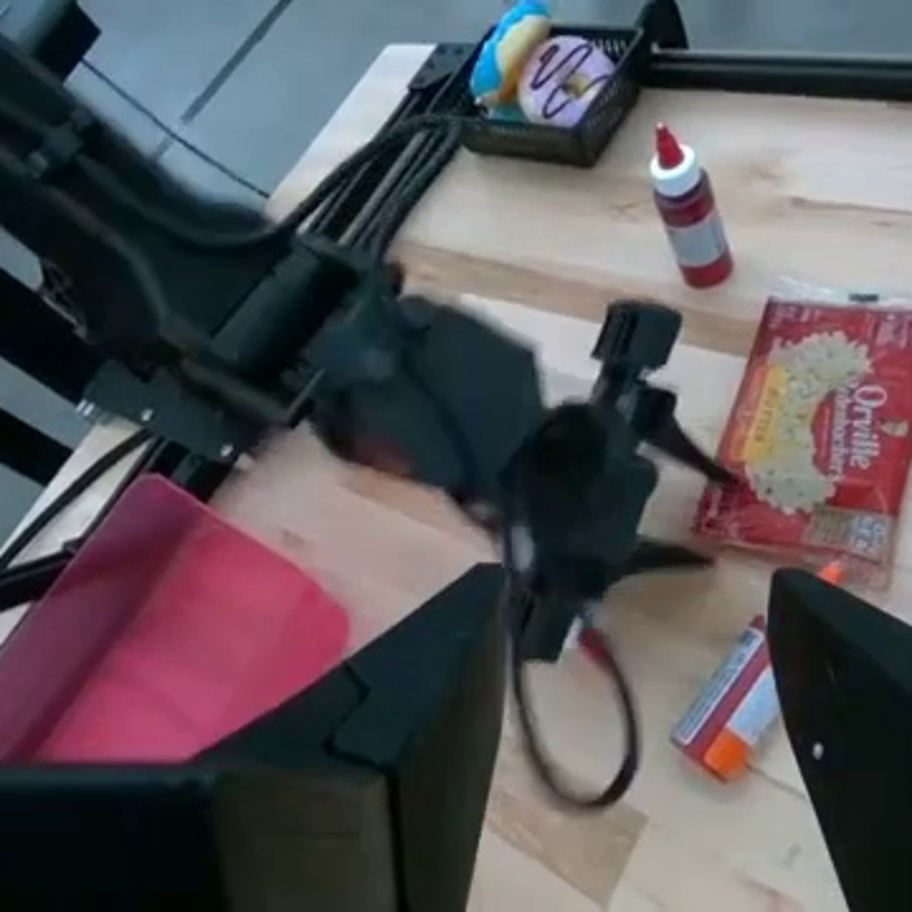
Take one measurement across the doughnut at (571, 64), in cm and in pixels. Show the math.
Real span ≈ 5.7 cm
Opposite edges: (531, 60), (591, 102)
Apparent span = √((591 - 531)² + (102 - 60)²) = 73 px
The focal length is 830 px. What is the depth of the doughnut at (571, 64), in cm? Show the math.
Distance = focal length × real span / apparent span = 830 × 5.7 / 73 = 64.8 cm
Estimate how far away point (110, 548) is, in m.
0.556
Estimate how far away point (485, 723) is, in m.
0.092
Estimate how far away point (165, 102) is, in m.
3.006
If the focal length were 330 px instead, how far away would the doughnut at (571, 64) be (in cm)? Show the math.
Distance = focal length × real span / apparent span = 330 × 5.7 / 73 = 25.8 cm
